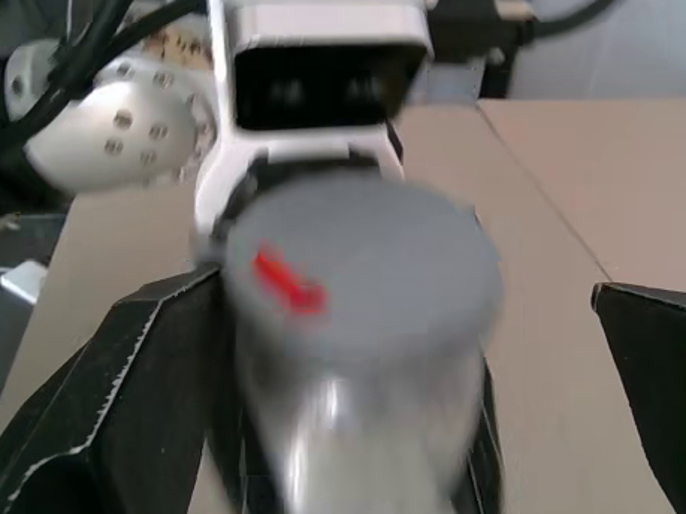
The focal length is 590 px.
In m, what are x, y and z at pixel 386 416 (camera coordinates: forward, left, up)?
(0.084, -0.006, -0.022)

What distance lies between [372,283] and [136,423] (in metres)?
0.038

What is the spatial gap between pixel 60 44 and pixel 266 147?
122mm

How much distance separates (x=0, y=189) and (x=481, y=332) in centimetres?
21.0

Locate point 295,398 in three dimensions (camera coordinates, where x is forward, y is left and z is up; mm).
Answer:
(88, 7, -20)

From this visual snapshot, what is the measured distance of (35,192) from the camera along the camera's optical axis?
23.3 centimetres

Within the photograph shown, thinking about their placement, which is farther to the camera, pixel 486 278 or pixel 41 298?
pixel 41 298

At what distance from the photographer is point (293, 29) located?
0.356 ft

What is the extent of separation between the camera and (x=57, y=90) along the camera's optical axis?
14.8 cm

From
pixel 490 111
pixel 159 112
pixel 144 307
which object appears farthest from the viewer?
pixel 490 111

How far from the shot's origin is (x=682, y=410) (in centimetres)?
7.7

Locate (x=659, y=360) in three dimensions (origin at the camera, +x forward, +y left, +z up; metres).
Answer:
(0.082, -0.045, -0.015)

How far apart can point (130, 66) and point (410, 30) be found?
0.127 m

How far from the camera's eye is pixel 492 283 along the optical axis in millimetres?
92

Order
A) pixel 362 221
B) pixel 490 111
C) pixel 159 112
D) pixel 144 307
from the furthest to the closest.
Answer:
pixel 490 111 → pixel 159 112 → pixel 362 221 → pixel 144 307

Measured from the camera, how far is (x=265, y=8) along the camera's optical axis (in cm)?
10.8

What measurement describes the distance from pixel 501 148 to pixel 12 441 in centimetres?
57.9

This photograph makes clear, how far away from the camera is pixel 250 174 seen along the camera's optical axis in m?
0.151

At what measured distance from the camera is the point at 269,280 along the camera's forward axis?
0.089m

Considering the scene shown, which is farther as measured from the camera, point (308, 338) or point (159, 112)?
point (159, 112)

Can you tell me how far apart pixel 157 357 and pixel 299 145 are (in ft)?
0.285

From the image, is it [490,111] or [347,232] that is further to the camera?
[490,111]

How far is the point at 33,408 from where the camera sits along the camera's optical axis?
6.4 cm
